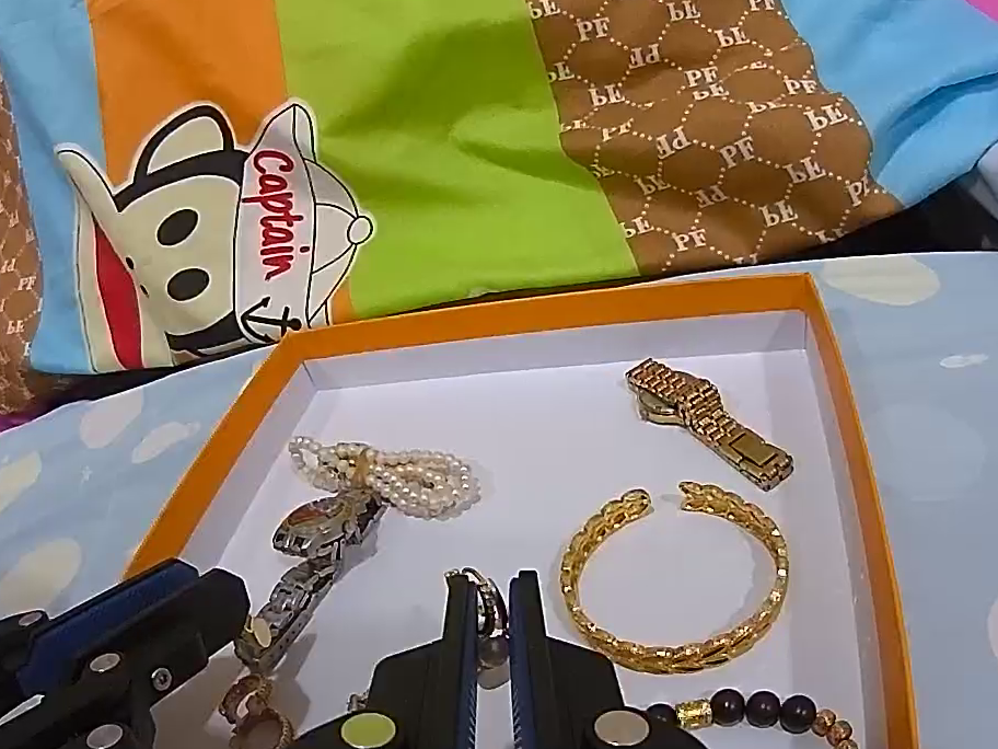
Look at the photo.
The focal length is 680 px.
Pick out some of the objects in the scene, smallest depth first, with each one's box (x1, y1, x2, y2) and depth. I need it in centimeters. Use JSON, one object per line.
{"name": "gold bangle", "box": [559, 482, 789, 675], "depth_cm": 14.5}
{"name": "silver watch", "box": [235, 488, 385, 677], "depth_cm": 20.2}
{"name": "pearl bracelet", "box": [289, 437, 480, 519], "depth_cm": 21.7}

